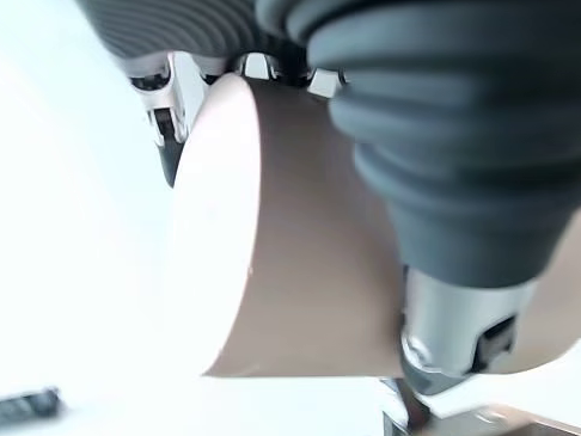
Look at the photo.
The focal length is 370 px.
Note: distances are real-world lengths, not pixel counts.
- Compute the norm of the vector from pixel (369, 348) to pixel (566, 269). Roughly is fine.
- 62 millimeters
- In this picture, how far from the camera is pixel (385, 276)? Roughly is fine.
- 93 millimeters
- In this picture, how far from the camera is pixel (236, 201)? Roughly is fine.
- 92 millimeters
